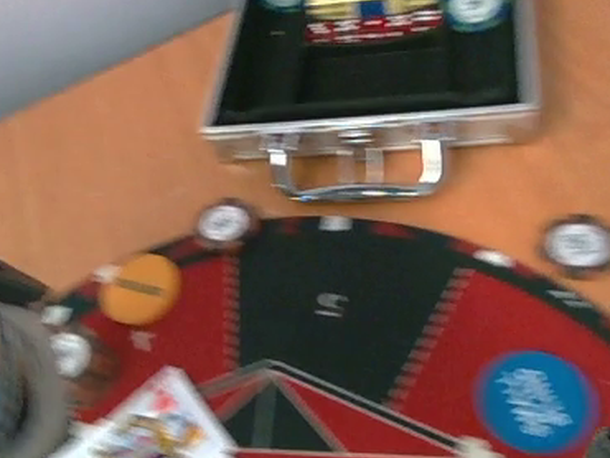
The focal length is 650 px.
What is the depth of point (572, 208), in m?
0.35
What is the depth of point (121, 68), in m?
0.54
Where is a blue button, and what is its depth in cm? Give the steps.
Pixel: (536, 402)
Edge pixels: (500, 357), (572, 447)
Size in the image = sqrt((572 - 500)^2 + (447 - 357)^2) = 115 px
Physical size ≈ 5.0 cm
Depth = focal length * physical size / size in the image = 650 * 5.0 / 115 = 28.3 cm
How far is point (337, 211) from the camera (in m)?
0.40
